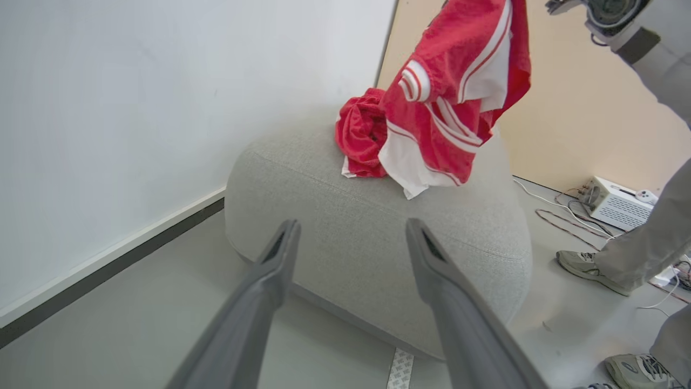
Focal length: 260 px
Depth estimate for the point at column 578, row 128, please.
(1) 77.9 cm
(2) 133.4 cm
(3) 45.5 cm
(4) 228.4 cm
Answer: (2) 133.4 cm
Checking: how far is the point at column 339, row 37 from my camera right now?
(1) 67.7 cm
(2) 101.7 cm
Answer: (2) 101.7 cm
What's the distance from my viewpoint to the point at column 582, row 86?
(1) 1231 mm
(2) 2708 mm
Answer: (1) 1231 mm
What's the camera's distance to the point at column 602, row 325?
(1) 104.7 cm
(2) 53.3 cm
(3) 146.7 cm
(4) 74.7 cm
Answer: (4) 74.7 cm
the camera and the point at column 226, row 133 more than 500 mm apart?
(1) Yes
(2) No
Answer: (1) Yes
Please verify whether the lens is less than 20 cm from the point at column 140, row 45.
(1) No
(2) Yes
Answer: (1) No
